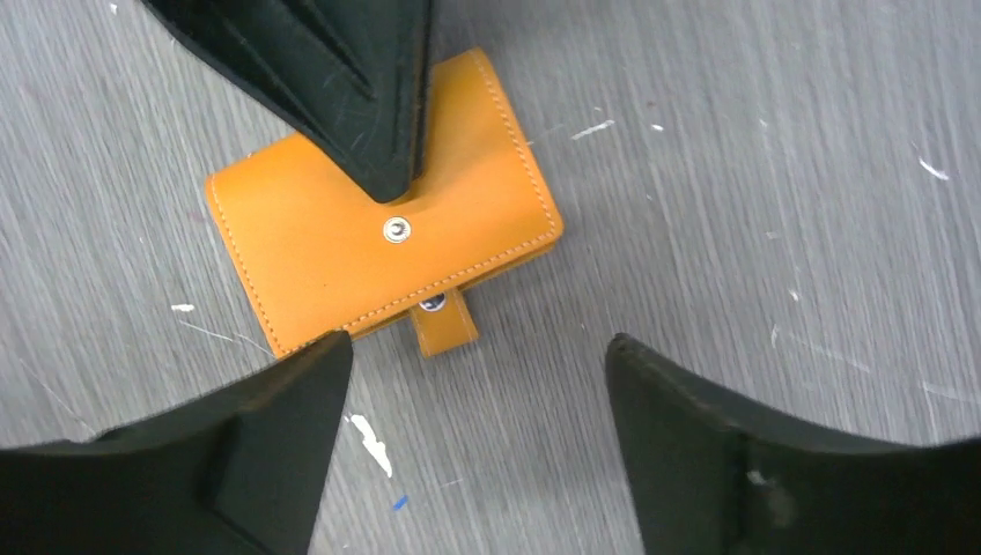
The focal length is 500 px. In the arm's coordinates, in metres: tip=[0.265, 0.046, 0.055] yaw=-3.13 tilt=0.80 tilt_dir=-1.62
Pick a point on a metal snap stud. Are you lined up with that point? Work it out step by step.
Metal snap stud: at (397, 230)
Going straight down, the gripper lands at: (469, 327)
Offset right in the image ≈ -0.024 m
Offset up in the image ≈ 0.033 m
Image right, in the arm's axes = (cos(yaw), sin(yaw)) = (cos(-3.13), sin(-3.13)) = (-1.000, -0.012)
Image up, in the arm's axes = (-sin(yaw), cos(yaw)) = (0.012, -1.000)
Move = offset right * image right + offset up * image up = -0.024 * (-1.000, -0.012) + 0.033 * (0.012, -1.000) = (0.024, -0.033) m
Target = tip + move = (0.265, 0.046) + (0.024, -0.033) = (0.289, 0.013) m
Length of the move = sqrt(0.024^2 + (-0.033)^2) = 0.041 m
Lined up (within 0.02 m)? 0.041 >= 0.02, so no
